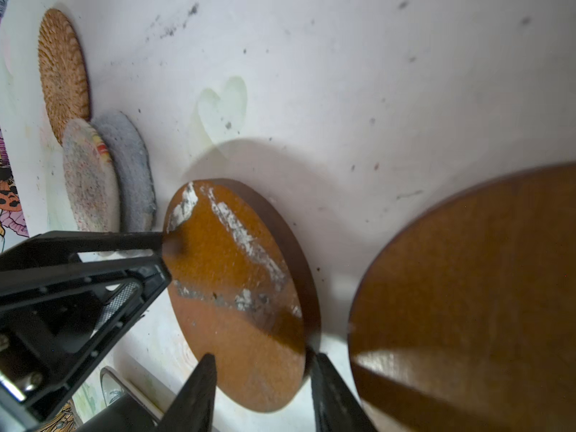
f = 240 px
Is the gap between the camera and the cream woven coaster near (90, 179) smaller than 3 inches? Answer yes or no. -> no
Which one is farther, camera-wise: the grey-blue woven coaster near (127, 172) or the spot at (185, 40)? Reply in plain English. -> Of the grey-blue woven coaster near (127, 172) and the spot at (185, 40), the one with the larger depth is the grey-blue woven coaster near (127, 172).
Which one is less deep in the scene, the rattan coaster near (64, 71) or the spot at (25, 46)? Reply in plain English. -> Comparing how far the rattan coaster near (64, 71) and the spot at (25, 46) are from the camera, the nearer is the rattan coaster near (64, 71).
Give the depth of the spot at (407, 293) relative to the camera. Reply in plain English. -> The estimated depth of the spot at (407, 293) from the camera is 7.5 centimetres.
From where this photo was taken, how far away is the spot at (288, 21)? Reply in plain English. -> In this image, the depth of the spot at (288, 21) is roughly 9.3 centimetres.
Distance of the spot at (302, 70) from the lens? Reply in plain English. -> The camera is separated from the spot at (302, 70) by 9.3 centimetres.
